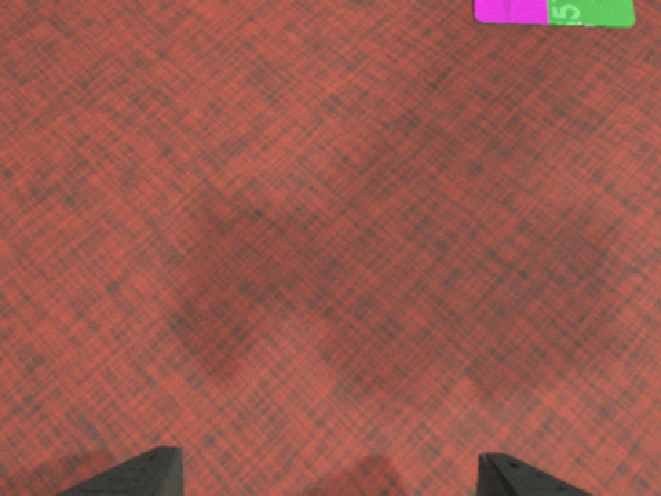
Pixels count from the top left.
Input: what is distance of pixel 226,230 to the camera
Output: Roughly 163 mm
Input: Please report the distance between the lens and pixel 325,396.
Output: Roughly 146 mm
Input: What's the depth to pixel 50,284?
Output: Roughly 158 mm
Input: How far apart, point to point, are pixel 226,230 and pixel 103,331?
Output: Roughly 48 mm
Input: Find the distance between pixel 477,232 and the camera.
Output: Roughly 162 mm
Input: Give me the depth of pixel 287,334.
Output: Roughly 152 mm
